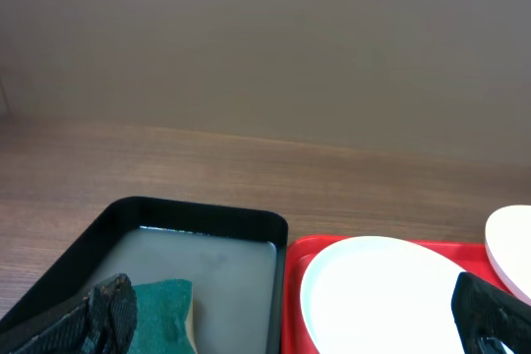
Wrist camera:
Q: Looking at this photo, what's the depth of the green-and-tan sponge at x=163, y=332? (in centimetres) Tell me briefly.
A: Approximately 22.3 centimeters.
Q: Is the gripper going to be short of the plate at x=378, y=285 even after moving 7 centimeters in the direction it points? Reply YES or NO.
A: YES
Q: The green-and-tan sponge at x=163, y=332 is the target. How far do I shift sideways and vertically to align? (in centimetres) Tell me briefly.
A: Adjust 9.1 centimeters left and 12.4 centimeters down.
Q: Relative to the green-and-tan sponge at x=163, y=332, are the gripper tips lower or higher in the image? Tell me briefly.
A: In the image, the gripper tips appear higher than the green-and-tan sponge at x=163, y=332.
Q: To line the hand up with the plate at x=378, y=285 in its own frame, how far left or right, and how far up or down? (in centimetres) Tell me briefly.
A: Shift 8.4 centimeters right and 16.6 centimeters down.
